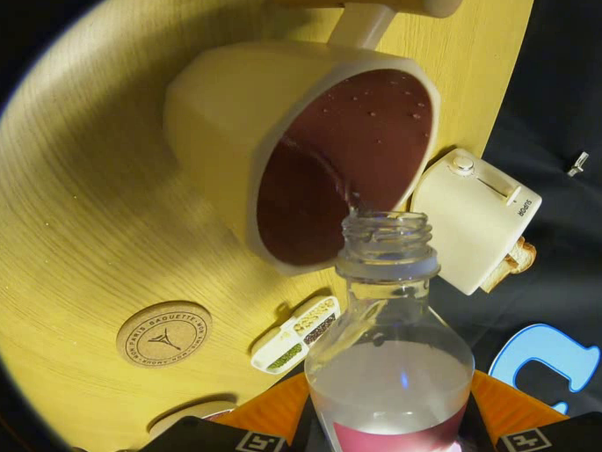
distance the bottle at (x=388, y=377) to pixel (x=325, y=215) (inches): 2.8
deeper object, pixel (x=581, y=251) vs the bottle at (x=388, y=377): pixel (x=581, y=251)
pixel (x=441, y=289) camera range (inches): 24.3
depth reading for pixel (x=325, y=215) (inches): 4.5
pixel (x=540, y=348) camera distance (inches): 17.7
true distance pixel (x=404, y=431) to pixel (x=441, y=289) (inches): 25.0
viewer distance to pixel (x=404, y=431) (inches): 2.7
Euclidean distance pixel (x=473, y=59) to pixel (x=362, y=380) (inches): 16.2
